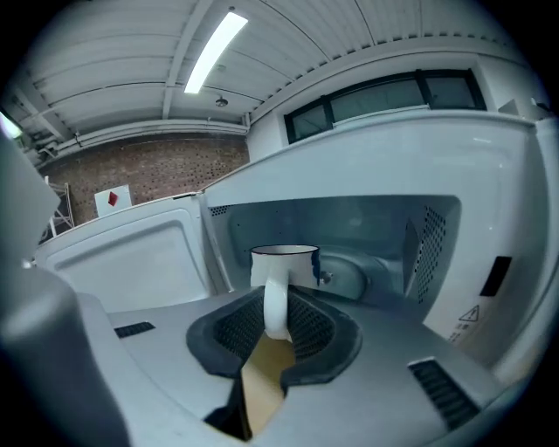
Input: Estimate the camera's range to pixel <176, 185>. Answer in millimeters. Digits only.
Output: 2171
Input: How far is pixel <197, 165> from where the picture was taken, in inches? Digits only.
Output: 95.4
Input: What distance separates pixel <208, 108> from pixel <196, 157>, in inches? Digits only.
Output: 41.9
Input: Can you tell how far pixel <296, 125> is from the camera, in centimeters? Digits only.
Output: 247.8
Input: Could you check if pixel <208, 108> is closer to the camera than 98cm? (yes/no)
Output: no
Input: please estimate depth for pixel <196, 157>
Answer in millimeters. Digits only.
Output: 2372
